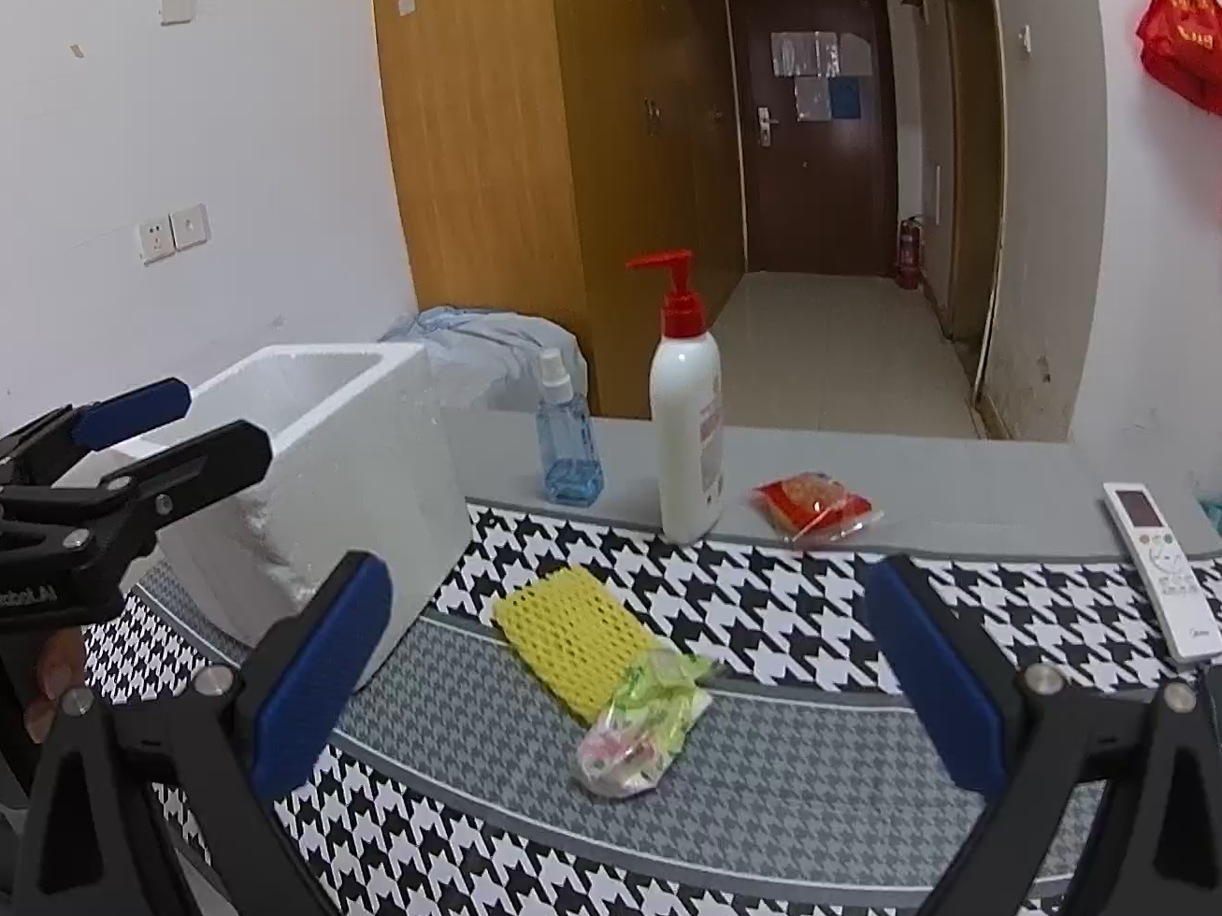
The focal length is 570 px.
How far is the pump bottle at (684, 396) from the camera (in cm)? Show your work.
Real size: about 4.8 cm
Edge pixels: (649, 401), (722, 392)
Size in the image = sqrt((722 - 649)^2 + (401 - 392)^2) = 74 px
Distance = focal length * real size / size in the image = 570 * 4.8 / 74 = 37.0 cm
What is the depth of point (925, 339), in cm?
255.6
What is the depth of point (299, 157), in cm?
119.6
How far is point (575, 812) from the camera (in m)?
0.221
